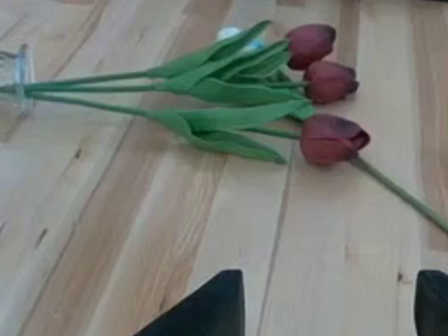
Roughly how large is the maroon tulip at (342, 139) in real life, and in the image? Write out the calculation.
Real size ≈ 4.9 cm
Endpoints: (300, 139), (369, 139)
Apparent size = 369 - 300 = 69 px
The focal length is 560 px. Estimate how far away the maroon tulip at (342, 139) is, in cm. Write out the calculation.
Depth = focal length * real size / apparent size = 560 * 4.9 / 69 = 39.8 cm
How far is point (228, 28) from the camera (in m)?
0.53
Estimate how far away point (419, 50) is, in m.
0.53
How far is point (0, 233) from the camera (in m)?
0.33
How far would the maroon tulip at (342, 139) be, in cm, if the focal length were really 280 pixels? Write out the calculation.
Depth = focal length * real size / apparent size = 280 * 4.9 / 69 = 19.9 cm
